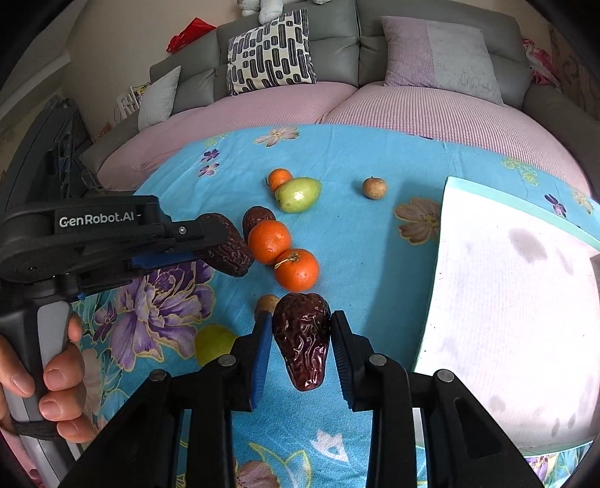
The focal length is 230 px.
In a re-render with exponential distance fog, which would show weaker contrast, the wrinkled fruit at (300,317) or the small brown fruit at (374,187)?

The small brown fruit.

Considering only the wrinkled fruit at (300,317) and the green fruit at (296,195), is the wrinkled fruit at (300,317) in the foreground or the background?

The foreground.

Which of the green fruit at (296,195) or the wrinkled fruit at (300,317) leaves more empty space between itself and the top of the image?

The wrinkled fruit.

